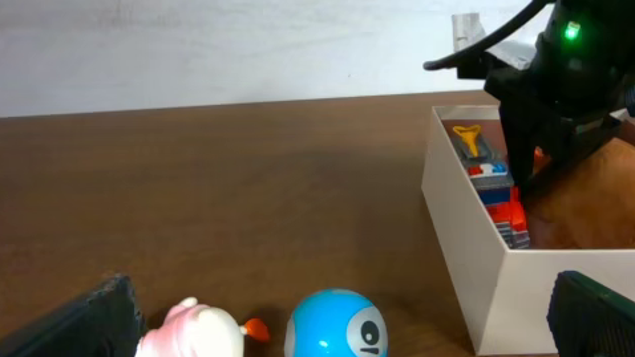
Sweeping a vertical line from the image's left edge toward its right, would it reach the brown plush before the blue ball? no
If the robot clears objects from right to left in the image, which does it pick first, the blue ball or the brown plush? the brown plush
